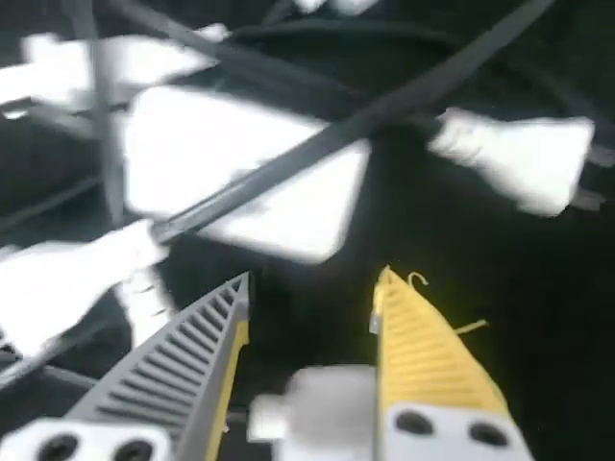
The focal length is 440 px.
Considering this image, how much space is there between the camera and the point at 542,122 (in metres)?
0.121

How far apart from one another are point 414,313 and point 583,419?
75 millimetres

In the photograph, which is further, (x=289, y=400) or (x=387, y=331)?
(x=289, y=400)

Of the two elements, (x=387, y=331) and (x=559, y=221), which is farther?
(x=559, y=221)

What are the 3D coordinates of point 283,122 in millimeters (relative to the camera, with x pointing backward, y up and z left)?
(-118, 27, 3)

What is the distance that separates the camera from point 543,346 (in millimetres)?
132

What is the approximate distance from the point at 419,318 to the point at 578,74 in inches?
3.14

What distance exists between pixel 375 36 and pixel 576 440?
136 mm

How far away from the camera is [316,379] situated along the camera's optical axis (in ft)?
0.421

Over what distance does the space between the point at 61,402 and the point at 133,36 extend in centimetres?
10.6

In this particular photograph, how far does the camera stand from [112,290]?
12.5 centimetres

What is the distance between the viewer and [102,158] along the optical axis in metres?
0.118

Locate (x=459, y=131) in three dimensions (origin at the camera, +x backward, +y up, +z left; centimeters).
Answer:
(-12.0, 2.5, -4.5)

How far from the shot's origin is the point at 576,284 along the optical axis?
12.9cm

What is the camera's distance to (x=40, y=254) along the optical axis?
4.72 inches

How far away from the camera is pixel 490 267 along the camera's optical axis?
0.129 m

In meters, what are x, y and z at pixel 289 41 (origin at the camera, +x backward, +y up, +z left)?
(-0.116, 0.048, 0.002)

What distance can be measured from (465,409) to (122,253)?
0.302 ft

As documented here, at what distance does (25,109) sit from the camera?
11.6cm

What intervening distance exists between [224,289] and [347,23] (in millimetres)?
79
